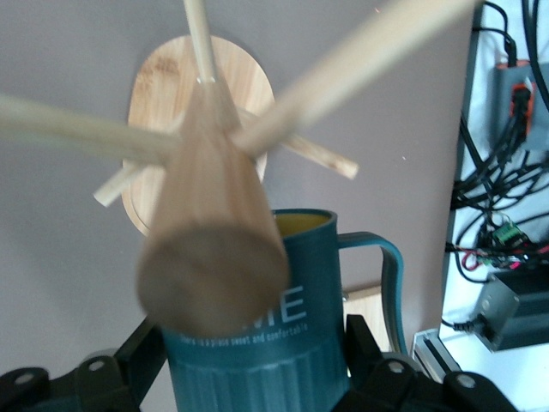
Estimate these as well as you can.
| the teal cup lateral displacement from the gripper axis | Right: 0.5 in |
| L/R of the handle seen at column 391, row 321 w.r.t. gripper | Right |
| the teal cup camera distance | 4.4 in |
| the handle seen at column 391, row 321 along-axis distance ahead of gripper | 0.8 in |
